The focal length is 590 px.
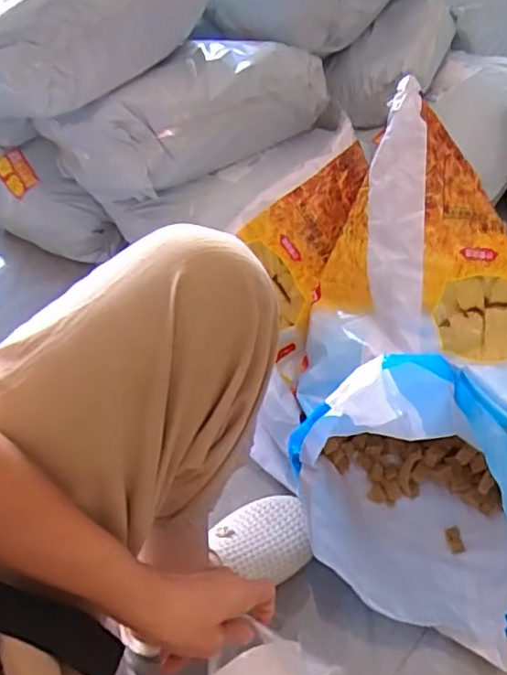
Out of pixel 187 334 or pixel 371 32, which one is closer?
pixel 187 334

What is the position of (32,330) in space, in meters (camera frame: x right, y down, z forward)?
(-0.156, -0.006, 0.433)

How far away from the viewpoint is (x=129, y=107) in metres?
0.741

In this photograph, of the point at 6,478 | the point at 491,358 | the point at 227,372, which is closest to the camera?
the point at 6,478

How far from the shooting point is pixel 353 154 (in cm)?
82.6

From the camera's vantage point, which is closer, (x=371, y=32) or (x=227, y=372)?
(x=227, y=372)

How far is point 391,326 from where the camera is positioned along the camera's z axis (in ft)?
2.186

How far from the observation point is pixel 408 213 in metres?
0.665

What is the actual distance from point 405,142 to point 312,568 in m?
0.505

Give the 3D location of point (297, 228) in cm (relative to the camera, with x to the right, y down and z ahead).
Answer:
(6.2, -15.4, 80.9)

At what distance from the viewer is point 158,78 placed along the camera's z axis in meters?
0.776

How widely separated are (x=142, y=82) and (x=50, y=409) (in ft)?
1.640

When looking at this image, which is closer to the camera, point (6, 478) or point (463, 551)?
point (6, 478)

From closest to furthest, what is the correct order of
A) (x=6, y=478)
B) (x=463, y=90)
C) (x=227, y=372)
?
(x=6, y=478) → (x=227, y=372) → (x=463, y=90)

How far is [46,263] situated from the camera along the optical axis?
3.399 ft

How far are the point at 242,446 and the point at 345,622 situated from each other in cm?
27.0

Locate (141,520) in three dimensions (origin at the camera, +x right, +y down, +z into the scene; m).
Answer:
(-0.081, 0.134, 0.457)

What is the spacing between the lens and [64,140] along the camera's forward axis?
0.835m

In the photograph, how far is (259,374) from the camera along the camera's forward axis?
0.449 meters

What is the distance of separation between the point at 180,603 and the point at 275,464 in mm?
321

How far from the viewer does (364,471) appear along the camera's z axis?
0.752m

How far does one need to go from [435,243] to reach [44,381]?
44.3 centimetres

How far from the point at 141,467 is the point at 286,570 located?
32.7cm
